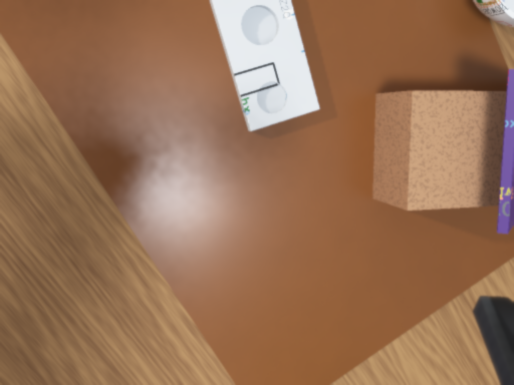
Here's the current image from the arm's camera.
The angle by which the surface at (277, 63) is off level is 0°.
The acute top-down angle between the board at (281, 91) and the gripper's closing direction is 73°.
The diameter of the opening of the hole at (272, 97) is 21 millimeters.
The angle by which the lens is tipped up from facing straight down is 16°.
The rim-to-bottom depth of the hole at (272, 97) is 4 millimeters.
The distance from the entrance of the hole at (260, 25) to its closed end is 6 millimeters.
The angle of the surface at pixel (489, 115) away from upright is 90°.
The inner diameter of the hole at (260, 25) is 25 millimeters.
